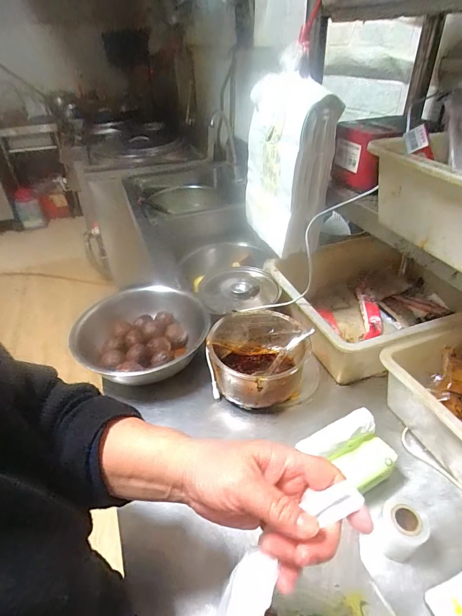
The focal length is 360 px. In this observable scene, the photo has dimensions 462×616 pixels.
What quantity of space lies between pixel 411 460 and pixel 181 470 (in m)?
0.45

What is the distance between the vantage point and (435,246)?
46.6cm

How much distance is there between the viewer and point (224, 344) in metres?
0.65

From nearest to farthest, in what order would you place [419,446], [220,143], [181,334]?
[419,446], [181,334], [220,143]

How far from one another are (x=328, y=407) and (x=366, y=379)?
10.9cm

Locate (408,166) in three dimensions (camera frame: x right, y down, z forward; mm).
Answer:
(222, -178, 454)

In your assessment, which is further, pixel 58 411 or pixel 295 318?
pixel 295 318

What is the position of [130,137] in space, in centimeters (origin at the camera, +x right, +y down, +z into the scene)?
(-66.6, -113.4, 240.5)

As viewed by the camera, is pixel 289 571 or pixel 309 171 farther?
pixel 309 171

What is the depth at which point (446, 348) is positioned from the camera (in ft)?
2.07

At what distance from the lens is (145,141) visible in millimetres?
2221

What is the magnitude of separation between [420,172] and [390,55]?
31.50 inches

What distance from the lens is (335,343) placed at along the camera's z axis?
624 millimetres

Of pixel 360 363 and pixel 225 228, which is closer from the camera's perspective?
pixel 360 363

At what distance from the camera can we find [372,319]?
2.675ft

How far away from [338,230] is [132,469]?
2.857 feet

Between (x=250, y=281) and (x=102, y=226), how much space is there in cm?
160.0

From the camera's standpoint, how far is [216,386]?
655 mm

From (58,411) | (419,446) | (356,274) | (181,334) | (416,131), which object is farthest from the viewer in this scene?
(356,274)

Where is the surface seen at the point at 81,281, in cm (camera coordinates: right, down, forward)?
(-106.0, -19.1, 257.7)

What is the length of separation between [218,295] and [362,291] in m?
0.37

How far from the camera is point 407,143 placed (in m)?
0.46

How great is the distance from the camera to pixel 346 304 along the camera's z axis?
0.87m
